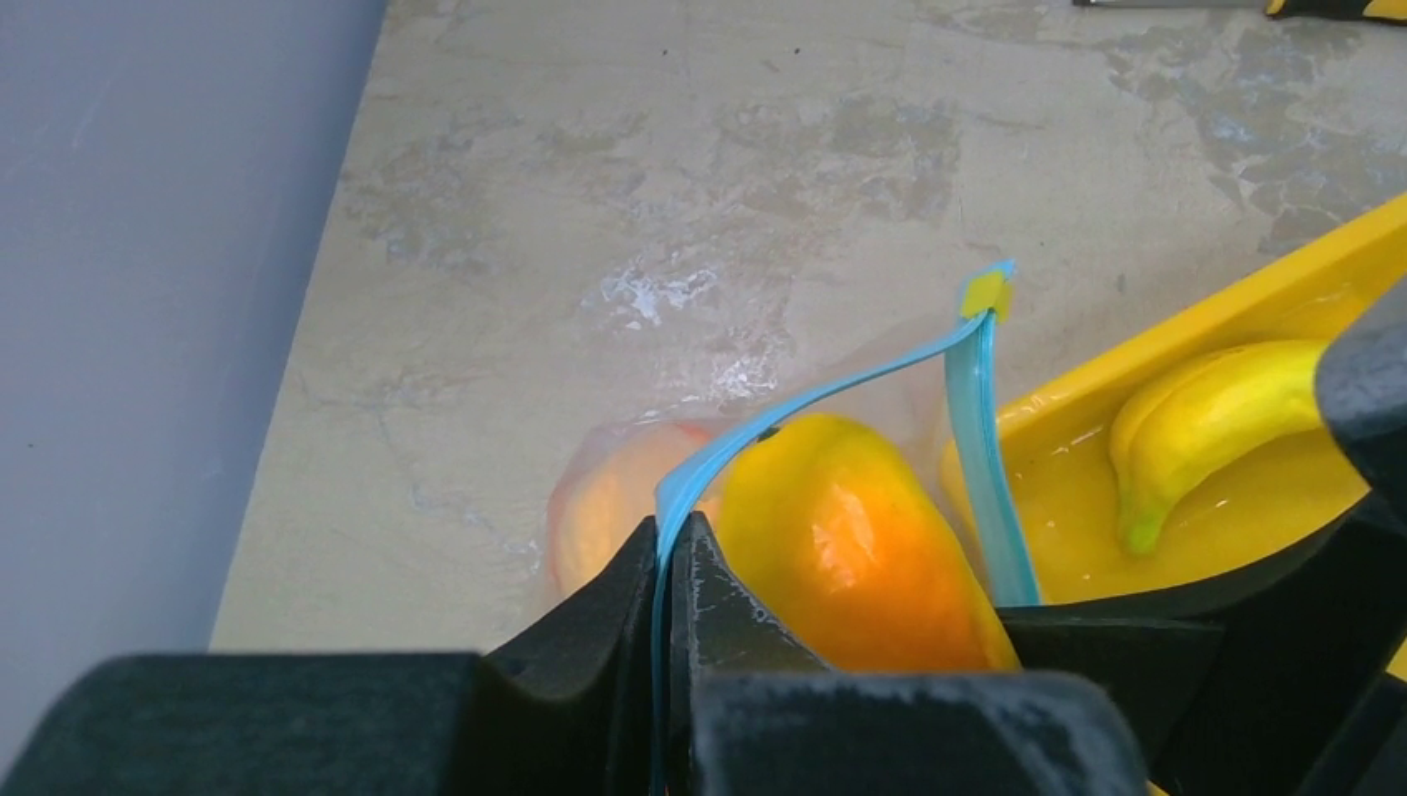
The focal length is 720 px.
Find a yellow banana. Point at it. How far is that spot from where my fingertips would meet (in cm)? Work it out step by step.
Where the fingertips would meet: at (676, 521), depth ≈ 14.8 cm
Yellow banana: at (1228, 402), depth ≈ 27.3 cm
Ahead = object depth − fingertip depth = 27.3 − 14.8 = 12.5 cm
Right of the fingertips ≈ 20.7 cm
Down from the fingertips ≈ -2.5 cm
Distance = √(ahead² + right² + down²) = √(12.5² + 20.7² + (-2.5)²) = 24.3 cm
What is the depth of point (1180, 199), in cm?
37.1
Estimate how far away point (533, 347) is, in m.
0.41
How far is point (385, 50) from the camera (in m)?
0.50
